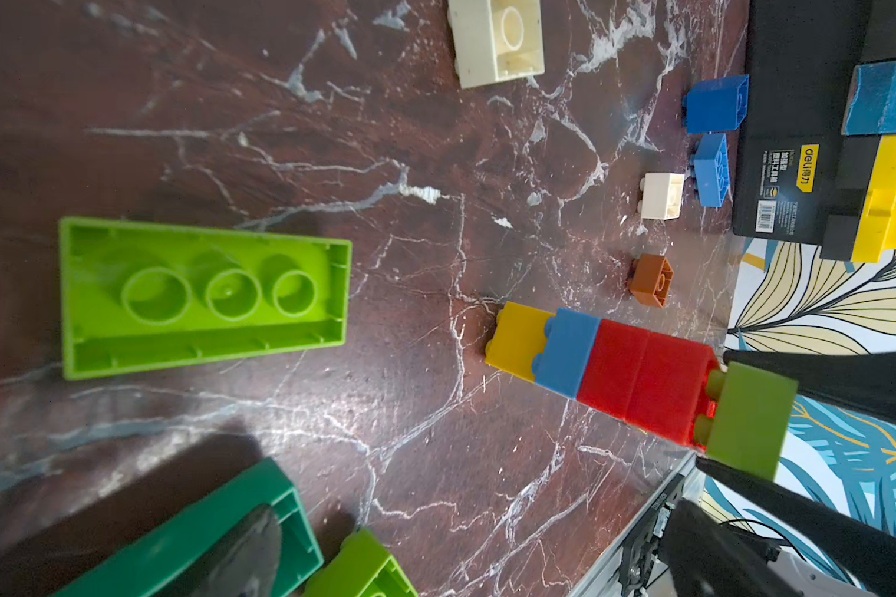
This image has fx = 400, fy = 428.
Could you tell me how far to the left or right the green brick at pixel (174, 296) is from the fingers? 7.4 centimetres left
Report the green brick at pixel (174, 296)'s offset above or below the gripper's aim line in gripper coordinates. 4.4 centimetres up
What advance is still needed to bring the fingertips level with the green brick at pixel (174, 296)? ~2.4 centimetres
